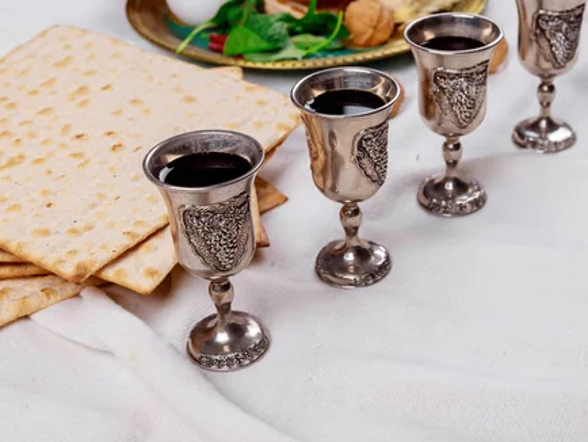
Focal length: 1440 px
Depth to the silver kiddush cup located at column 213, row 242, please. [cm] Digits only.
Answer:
72.6
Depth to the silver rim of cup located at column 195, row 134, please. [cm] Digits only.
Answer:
74.0
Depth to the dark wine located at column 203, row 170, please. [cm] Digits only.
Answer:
73.9
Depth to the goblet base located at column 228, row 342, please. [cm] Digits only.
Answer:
77.3
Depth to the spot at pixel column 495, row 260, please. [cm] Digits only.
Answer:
82.8
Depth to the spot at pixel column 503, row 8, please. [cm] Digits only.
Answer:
111.6
